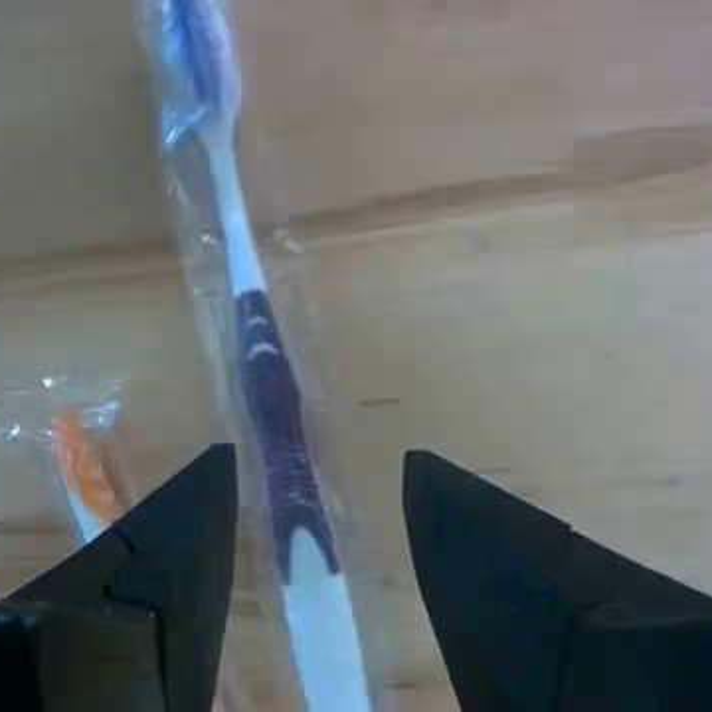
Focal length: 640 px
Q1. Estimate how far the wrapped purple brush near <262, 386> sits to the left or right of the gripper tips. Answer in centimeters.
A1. 1.0 cm to the left, more or less.

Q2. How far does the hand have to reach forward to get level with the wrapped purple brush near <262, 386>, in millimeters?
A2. Roughly 31 mm ahead of the tips.

